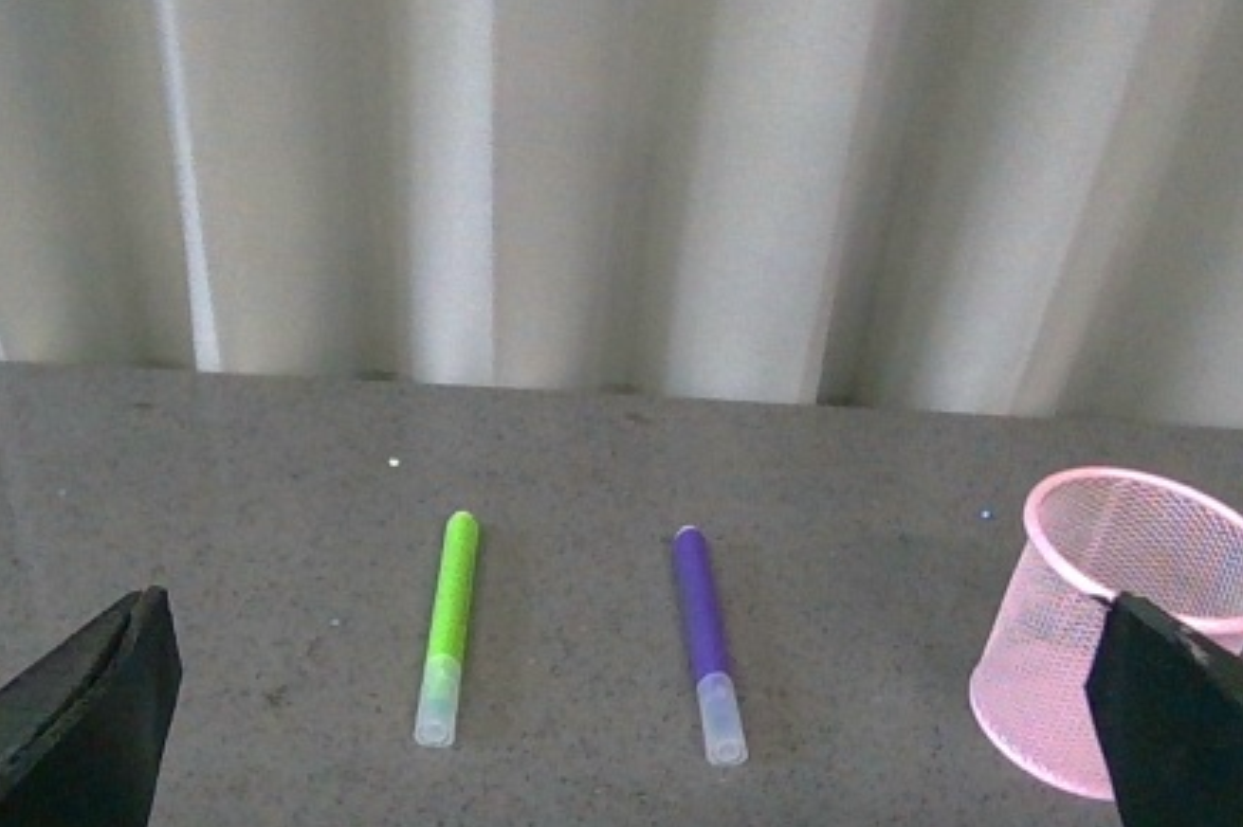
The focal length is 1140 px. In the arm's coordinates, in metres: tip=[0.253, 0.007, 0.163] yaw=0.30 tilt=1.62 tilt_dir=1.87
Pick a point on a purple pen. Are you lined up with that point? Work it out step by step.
Purple pen: at (726, 746)
Where the gripper would land if it went straight down: below the picture
Offset right in the picture ≈ 0.079 m
Offset up in the picture ≈ 0.248 m
Picture right, in the arm's axes = (cos(yaw), sin(yaw)) = (cos(0.30), sin(0.30)) = (0.955, 0.296)
Picture up, in the arm's axes = (-sin(yaw), cos(yaw)) = (-0.296, 0.955)
Move = offset right * picture right + offset up * picture up = 0.079 * (0.955, 0.296) + 0.248 * (-0.296, 0.955) = (0.002, 0.260) m
Goal = tip + move = (0.253, 0.007) + (0.002, 0.260) = (0.255, 0.267) m
Length of the move = sqrt(0.002^2 + 0.260^2) = 0.260 m
Lined up (within 0.02 m)? 0.260 >= 0.02, so no
